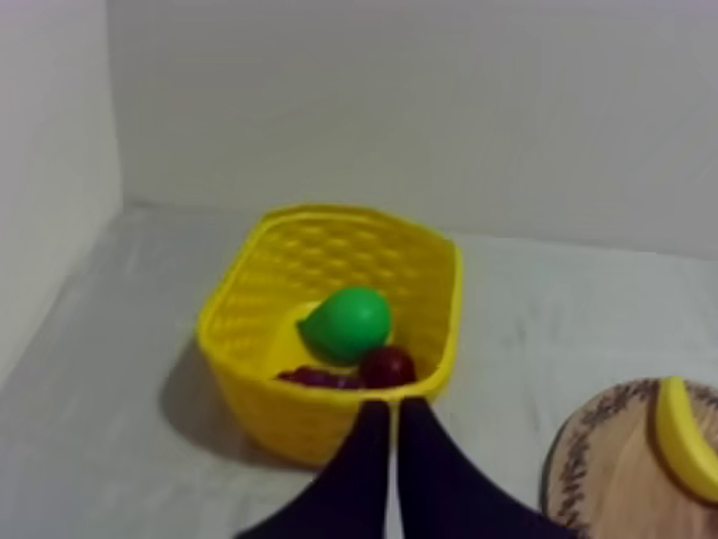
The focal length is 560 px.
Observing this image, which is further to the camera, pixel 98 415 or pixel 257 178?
pixel 257 178

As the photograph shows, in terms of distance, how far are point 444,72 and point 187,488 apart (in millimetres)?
511

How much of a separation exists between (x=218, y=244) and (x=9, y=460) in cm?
36.6

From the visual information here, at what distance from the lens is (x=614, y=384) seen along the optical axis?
502mm

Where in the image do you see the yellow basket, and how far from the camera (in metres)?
(275, 404), 0.361 metres

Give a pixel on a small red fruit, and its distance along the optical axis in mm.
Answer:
[387,366], 455 mm

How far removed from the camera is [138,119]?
66.5 centimetres

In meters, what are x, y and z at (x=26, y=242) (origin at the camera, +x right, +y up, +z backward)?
(-0.345, 0.028, -0.500)

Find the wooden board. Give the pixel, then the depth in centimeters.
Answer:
(606, 479), 40.5 centimeters

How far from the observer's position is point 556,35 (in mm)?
573

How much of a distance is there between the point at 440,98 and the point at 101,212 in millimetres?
452

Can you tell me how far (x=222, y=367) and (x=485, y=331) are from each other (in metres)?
0.30

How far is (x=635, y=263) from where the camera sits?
2.212 ft

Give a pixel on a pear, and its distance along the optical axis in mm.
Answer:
[348,323], 491 mm

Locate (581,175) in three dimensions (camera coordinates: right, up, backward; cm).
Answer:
(28.4, 12.1, -66.4)

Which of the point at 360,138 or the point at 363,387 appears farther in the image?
the point at 360,138

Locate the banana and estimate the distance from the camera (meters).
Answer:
(692,449), 0.396 meters

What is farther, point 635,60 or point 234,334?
point 635,60

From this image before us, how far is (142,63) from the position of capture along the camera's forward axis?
2.049 feet

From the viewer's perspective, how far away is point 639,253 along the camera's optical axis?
0.70m

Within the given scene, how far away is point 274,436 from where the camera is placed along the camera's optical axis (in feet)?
1.31

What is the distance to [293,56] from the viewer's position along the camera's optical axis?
2.014 feet
